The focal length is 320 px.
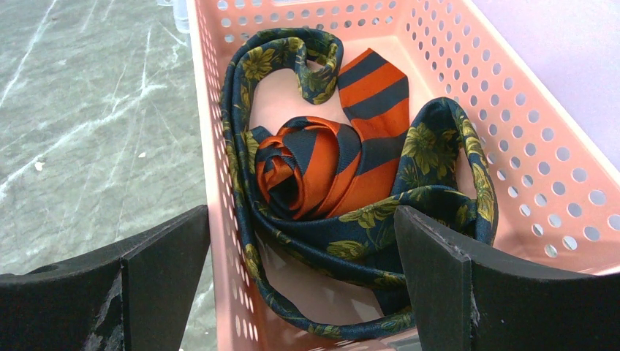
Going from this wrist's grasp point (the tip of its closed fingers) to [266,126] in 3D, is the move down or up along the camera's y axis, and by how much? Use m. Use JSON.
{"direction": "up", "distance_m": 0.059}

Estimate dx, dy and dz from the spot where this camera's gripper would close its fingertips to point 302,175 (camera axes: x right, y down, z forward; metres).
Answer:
(-0.002, -0.018, 0.044)

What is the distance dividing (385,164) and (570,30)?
0.509 feet

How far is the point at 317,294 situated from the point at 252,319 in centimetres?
4.7

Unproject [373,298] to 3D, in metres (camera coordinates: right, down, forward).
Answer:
(0.037, 0.079, 0.201)

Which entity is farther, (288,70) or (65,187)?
(288,70)

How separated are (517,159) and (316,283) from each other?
0.511 feet

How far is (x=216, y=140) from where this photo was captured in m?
0.172

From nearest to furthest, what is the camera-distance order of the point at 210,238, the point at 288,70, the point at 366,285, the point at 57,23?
the point at 210,238, the point at 366,285, the point at 288,70, the point at 57,23

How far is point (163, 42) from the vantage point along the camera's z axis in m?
0.327

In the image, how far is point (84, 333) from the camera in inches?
2.66

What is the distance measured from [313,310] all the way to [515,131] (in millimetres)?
174

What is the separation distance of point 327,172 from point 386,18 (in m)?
0.194

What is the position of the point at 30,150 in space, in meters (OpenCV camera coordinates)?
(-0.230, -0.019, 0.252)

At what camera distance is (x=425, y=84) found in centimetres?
28.9

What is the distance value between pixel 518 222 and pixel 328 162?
0.451ft

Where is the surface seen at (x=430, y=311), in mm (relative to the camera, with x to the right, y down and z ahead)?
(38, 45, 105)

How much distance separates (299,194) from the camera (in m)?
0.196

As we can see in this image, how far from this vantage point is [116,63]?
30.8 cm

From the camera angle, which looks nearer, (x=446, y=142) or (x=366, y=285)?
(x=366, y=285)

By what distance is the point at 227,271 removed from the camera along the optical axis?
130 mm

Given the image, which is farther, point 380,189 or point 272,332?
point 380,189

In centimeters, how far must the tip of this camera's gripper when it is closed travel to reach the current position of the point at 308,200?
4.4

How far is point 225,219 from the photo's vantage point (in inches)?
5.83

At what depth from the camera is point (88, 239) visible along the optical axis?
217mm

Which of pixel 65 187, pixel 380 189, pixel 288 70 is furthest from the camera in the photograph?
pixel 288 70

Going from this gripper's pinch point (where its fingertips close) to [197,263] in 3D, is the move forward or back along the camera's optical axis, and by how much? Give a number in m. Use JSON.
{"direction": "back", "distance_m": 0.018}
